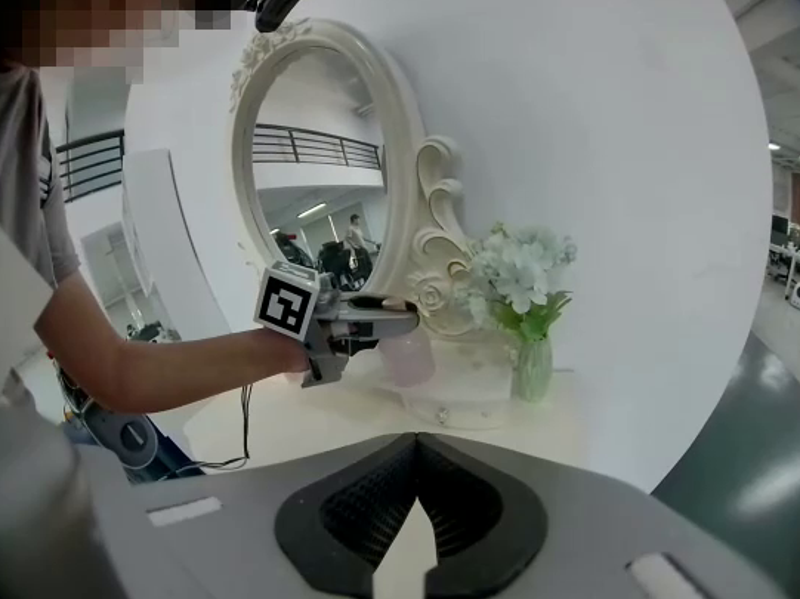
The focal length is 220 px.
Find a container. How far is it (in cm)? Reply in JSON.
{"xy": [408, 358], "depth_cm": 29.4}
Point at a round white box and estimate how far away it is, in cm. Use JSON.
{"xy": [466, 388], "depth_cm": 32.5}
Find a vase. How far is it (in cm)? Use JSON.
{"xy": [533, 367], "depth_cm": 30.9}
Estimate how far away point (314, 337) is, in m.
0.235
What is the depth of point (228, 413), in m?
0.523
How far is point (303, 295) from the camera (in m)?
0.218
